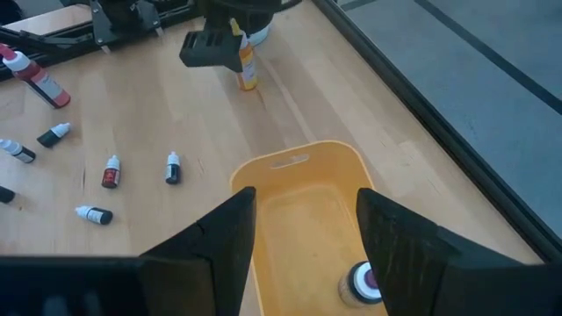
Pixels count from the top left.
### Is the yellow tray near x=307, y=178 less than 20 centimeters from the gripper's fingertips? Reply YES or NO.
NO.

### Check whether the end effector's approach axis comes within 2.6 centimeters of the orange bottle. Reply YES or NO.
NO.

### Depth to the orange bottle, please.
46.2 centimeters.

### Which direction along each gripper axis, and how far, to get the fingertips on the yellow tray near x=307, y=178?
2.4 centimeters to the right / 9.8 centimeters down / 23.5 centimeters forward.

